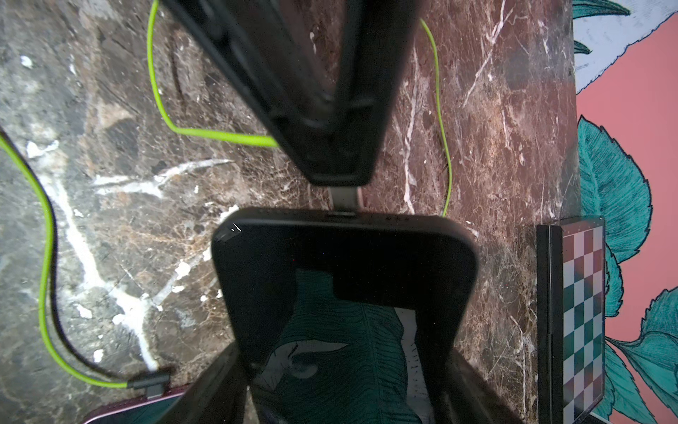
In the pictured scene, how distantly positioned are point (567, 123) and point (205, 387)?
52.8cm

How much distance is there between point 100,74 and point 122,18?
0.032 metres

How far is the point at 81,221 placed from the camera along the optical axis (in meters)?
0.127

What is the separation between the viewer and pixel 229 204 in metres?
0.159

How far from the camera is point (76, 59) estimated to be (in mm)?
124

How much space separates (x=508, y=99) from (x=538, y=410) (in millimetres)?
420

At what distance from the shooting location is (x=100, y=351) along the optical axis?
0.132 meters

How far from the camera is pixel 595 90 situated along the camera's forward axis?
0.387m

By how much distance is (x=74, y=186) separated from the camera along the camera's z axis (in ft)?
0.410

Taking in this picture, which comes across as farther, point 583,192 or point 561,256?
point 583,192

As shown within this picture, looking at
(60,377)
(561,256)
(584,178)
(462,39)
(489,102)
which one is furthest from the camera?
(584,178)

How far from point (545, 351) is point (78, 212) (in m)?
0.518

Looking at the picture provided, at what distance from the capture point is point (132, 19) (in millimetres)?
133

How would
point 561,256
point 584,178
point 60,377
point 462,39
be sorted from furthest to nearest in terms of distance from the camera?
point 584,178 → point 561,256 → point 462,39 → point 60,377

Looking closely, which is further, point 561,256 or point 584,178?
point 584,178

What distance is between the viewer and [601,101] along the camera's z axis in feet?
1.260

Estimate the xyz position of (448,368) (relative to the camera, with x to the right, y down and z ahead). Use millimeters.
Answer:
(34, 42, 71)

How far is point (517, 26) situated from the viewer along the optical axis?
29.9 centimetres

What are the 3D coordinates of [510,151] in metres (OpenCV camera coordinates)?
(0.223, -0.080, 0.302)

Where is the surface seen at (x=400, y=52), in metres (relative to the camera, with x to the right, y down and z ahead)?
(0.009, -0.021, 0.032)

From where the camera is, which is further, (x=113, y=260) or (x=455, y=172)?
(x=455, y=172)

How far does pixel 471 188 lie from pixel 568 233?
0.172 m

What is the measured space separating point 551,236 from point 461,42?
0.856ft
